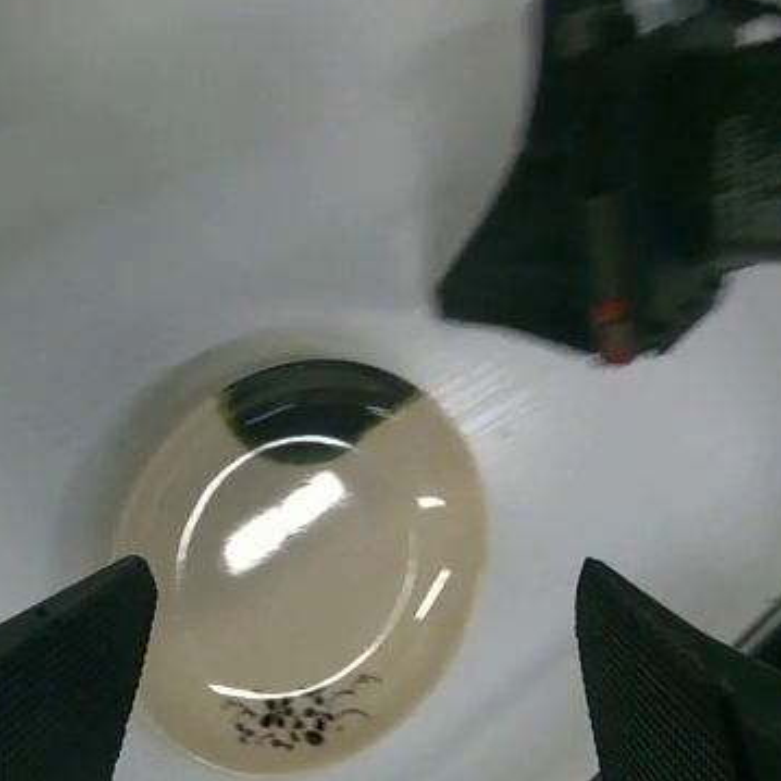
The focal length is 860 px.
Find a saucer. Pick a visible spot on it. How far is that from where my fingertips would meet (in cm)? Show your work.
Where the fingertips would meet: pixel (358, 573), depth ≈ 14.9 cm
Saucer: pixel (303, 518), depth ≈ 31.2 cm
Ahead = object depth − fingertip depth = 31.2 − 14.9 = 16.3 cm
Right of the fingertips ≈ -2.7 cm
Down from the fingertips ≈ -0.2 cm
Straight-line distance = √(ahead² + right² + down²) = √(16.3² + (-2.7)² + (-0.2)²) = 16.5 cm
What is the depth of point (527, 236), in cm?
26.8
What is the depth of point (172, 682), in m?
0.293
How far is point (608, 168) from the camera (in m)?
0.219
